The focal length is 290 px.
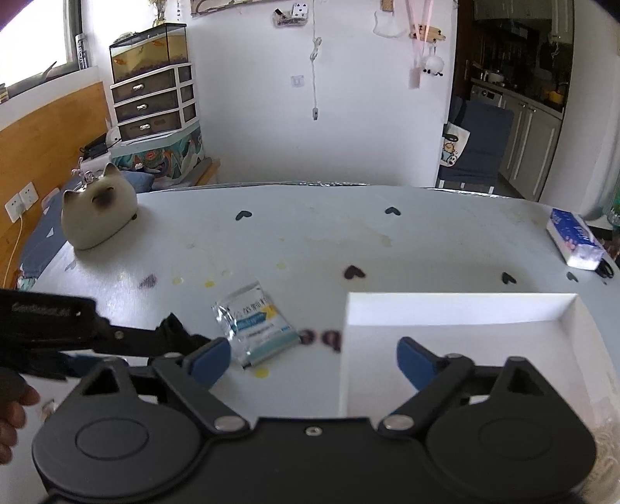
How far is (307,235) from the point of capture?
43.2 cm

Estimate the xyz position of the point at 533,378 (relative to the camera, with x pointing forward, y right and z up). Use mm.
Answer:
(68, 69, -35)

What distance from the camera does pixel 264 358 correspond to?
28.2cm

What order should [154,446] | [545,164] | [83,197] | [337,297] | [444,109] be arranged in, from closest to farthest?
1. [154,446]
2. [337,297]
3. [83,197]
4. [444,109]
5. [545,164]

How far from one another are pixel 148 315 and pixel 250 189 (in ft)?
1.071

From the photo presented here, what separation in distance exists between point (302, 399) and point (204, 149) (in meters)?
1.345

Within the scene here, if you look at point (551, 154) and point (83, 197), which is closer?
point (83, 197)

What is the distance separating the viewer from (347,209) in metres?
0.484

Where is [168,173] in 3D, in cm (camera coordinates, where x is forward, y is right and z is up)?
(100.0, -59.3, 38.5)

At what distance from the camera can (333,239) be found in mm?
425

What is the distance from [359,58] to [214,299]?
44.69 inches

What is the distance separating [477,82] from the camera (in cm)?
220.0

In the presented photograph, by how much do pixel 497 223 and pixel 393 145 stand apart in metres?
0.903

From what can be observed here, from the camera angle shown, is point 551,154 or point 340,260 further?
point 551,154

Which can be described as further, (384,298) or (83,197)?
(83,197)

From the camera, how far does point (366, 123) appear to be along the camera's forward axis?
1.154m

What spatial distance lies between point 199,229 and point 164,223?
0.085m

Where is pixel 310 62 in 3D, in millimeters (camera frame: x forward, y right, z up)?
(977, -23, 860)

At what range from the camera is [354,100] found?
1086 millimetres

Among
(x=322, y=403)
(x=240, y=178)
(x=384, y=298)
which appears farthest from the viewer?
(x=240, y=178)

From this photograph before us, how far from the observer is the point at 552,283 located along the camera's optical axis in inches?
13.48

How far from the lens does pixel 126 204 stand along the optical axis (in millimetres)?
462

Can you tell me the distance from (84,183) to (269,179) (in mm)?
1032
